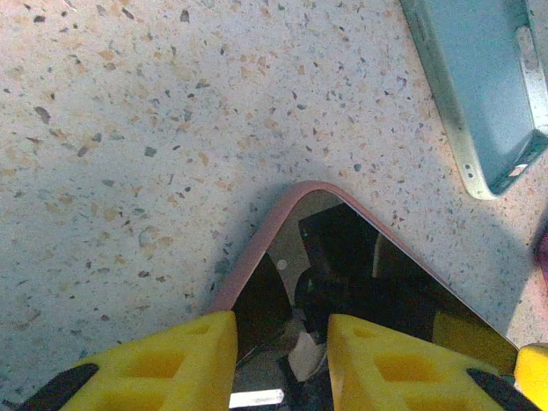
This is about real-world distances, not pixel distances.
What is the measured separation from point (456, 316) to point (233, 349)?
0.341 feet

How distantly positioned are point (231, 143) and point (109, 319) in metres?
0.06

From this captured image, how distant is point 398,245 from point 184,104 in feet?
0.29

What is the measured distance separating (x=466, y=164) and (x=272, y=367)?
0.12 metres

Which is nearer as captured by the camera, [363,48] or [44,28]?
[44,28]

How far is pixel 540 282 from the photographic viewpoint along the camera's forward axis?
0.650 ft

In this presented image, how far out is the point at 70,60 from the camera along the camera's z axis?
8.4 cm

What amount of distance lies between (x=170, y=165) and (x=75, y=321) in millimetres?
47

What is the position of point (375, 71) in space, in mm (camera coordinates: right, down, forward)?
(39, -52, 132)

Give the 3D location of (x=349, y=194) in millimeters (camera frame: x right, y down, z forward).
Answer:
(28, -4, 127)

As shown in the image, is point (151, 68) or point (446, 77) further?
point (446, 77)

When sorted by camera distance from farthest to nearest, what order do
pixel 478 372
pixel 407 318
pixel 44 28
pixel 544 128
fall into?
pixel 544 128
pixel 407 318
pixel 44 28
pixel 478 372

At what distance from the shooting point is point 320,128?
0.12m

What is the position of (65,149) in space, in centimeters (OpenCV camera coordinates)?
(-5.1, -1.4, 8.4)

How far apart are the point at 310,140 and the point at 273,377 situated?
7.7cm

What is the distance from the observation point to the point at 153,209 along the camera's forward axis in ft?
0.31

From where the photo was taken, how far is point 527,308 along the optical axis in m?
0.19

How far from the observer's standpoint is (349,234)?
0.374 ft

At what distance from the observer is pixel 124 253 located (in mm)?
91

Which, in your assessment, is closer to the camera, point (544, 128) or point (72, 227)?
point (72, 227)

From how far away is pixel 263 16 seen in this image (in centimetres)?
10.9

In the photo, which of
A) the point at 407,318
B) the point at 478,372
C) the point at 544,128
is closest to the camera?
the point at 478,372

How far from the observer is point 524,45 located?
175mm
